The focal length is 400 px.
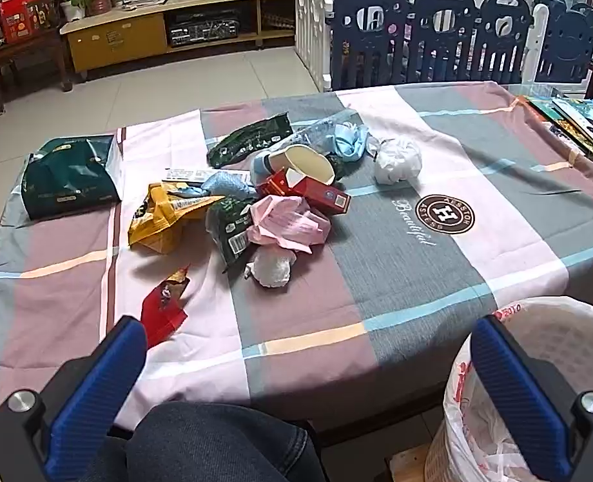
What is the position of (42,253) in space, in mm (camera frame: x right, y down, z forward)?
(-347, 24, 464)

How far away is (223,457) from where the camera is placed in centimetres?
24.9

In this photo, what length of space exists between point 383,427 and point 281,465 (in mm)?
518

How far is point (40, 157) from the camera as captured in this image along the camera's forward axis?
1.618ft

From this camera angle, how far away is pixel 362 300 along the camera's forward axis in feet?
1.364

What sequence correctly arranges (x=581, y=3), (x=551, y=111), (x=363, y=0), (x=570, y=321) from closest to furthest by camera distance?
(x=570, y=321), (x=551, y=111), (x=363, y=0), (x=581, y=3)

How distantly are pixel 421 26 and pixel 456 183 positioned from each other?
4.535ft

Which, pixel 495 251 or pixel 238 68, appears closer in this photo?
pixel 495 251

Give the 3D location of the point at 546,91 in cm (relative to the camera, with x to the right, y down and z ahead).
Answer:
(61.1, -35.2, 77.8)

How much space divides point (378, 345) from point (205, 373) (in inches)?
6.61

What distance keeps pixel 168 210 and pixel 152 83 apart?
1962 mm

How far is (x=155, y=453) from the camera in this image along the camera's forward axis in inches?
9.50

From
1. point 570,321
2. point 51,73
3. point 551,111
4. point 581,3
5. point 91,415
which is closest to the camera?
point 91,415

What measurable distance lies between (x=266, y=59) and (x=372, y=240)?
2.066 meters

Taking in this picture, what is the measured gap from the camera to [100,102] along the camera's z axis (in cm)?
191.2

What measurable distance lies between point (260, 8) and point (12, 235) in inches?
85.74

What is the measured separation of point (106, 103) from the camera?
1900 mm

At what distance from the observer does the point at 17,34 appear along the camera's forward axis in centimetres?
170.5

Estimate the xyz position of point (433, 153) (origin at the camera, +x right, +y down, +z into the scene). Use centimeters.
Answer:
(22.5, -14.1, 61.2)

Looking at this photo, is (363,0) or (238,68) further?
(238,68)

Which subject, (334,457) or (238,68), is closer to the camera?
(334,457)

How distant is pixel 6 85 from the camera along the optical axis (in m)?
2.115

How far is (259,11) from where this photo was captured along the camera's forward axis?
2.138 metres
